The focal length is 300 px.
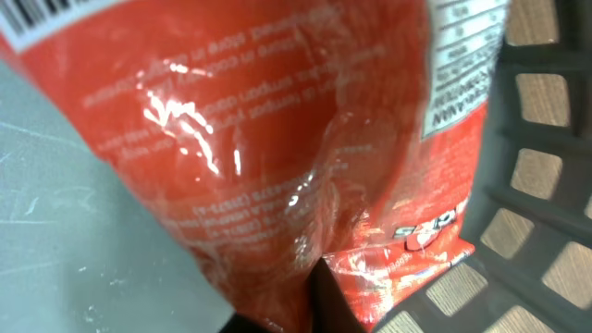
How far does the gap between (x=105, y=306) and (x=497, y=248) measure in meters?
0.15

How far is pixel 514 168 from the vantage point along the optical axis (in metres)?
0.11

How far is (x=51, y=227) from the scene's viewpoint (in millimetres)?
90

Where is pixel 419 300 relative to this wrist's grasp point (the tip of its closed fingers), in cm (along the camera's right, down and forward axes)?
(5.3, 2.3, 3.1)

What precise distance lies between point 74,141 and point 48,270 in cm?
4.5

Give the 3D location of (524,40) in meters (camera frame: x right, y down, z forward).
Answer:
(0.065, -0.037, 0.085)

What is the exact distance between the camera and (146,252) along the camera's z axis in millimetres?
102

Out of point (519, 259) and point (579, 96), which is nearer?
point (579, 96)

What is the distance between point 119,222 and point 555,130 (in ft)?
0.47

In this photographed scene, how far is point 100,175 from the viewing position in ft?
0.29

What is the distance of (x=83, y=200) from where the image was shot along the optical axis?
0.296ft

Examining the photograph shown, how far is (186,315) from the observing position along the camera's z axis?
116mm

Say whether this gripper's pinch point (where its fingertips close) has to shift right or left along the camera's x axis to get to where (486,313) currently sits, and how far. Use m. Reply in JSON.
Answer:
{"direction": "right", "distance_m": 0.075}

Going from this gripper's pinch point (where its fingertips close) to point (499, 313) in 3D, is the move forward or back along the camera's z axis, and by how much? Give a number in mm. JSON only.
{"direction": "forward", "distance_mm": 19}

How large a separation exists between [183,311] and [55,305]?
0.134 ft

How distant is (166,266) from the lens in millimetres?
106

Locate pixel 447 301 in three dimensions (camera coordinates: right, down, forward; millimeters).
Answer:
(62, 55, 123)

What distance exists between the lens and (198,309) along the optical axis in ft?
0.38

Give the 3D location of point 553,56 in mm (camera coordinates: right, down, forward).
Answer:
(71, -30, 82)

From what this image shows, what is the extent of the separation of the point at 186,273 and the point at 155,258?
0.01m

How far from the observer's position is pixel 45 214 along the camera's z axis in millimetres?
89

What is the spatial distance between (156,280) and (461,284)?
0.12 m

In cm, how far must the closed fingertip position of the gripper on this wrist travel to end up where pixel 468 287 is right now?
7.7

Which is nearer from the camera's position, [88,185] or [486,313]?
[88,185]
